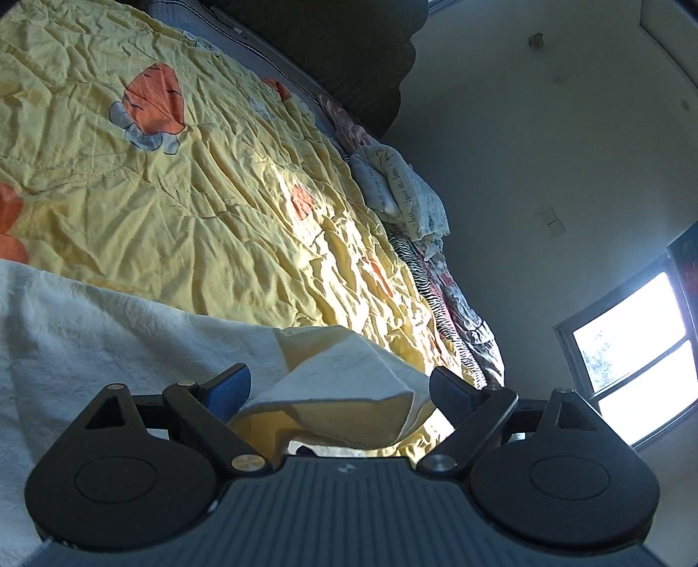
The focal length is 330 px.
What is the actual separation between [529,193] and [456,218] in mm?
503

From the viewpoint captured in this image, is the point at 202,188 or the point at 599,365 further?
the point at 599,365

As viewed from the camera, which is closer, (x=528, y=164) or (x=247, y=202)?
(x=247, y=202)

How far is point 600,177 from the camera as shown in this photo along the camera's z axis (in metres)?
1.468

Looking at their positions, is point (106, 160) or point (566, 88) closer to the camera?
point (106, 160)

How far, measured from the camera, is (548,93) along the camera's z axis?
1.563m

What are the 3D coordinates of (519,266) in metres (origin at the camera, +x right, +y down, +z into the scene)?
(1.049, -0.153, 1.758)

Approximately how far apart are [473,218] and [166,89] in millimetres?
1853

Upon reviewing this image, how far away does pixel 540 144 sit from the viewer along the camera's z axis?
163.1cm

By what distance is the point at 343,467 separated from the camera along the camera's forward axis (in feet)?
0.195

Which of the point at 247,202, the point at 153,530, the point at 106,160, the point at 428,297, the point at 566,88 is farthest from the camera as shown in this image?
the point at 566,88

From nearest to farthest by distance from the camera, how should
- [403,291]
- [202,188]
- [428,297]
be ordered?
[202,188] < [403,291] < [428,297]

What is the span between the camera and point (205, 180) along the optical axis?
1.003 feet

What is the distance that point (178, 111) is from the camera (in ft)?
1.033

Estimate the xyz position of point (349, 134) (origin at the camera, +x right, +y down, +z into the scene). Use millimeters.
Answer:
(15, -580, 1107)

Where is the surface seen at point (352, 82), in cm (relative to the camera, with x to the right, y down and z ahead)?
(4.2, -115.7, 153.5)

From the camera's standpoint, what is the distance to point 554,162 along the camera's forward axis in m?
1.603

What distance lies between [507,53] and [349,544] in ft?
8.523

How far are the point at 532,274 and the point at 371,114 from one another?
55.52 inches

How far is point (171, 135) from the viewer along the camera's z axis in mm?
284

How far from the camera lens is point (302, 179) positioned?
0.516 m

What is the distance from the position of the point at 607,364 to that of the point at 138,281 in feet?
7.725

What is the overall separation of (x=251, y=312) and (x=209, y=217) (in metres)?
0.102
